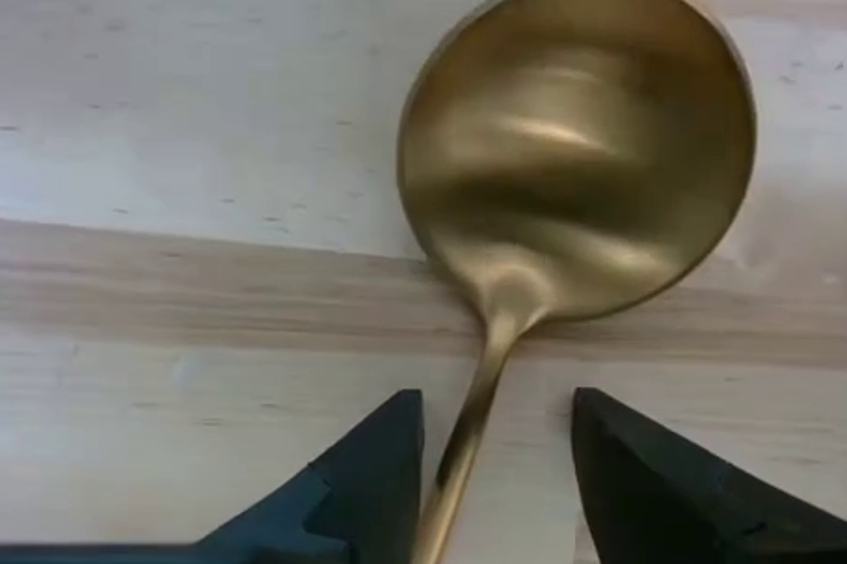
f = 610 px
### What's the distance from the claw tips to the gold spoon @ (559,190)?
44 millimetres

